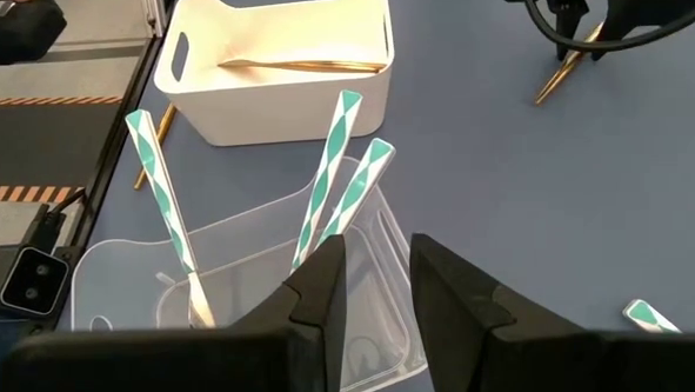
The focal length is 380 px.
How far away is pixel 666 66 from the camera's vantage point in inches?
14.86

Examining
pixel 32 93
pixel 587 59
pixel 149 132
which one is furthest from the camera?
pixel 32 93

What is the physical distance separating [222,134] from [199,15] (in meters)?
0.13

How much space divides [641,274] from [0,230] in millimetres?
1714

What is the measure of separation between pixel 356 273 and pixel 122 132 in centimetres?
28.9

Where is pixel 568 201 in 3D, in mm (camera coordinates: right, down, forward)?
(181, 5, 315)

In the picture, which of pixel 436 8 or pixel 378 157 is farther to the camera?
pixel 436 8

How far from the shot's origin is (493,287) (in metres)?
0.07

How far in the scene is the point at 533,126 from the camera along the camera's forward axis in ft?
1.17

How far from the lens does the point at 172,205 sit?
25.3 cm

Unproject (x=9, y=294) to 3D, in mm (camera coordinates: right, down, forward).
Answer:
(-235, 69, 256)

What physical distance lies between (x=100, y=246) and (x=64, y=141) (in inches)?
61.38

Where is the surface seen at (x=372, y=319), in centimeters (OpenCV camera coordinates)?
(1.8, 9.1, 28.0)

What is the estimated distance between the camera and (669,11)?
0.27m

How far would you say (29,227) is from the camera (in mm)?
291

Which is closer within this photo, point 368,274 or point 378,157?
point 378,157

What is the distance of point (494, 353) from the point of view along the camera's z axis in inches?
2.42

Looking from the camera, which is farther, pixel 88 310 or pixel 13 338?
pixel 13 338

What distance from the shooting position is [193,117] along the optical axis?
32.4 centimetres

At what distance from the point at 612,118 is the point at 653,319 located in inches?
7.26

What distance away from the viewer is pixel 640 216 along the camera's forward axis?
305 millimetres

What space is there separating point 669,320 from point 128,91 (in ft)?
1.75

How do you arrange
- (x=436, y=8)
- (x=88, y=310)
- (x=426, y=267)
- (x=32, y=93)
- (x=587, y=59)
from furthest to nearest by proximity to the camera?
(x=32, y=93), (x=436, y=8), (x=587, y=59), (x=88, y=310), (x=426, y=267)
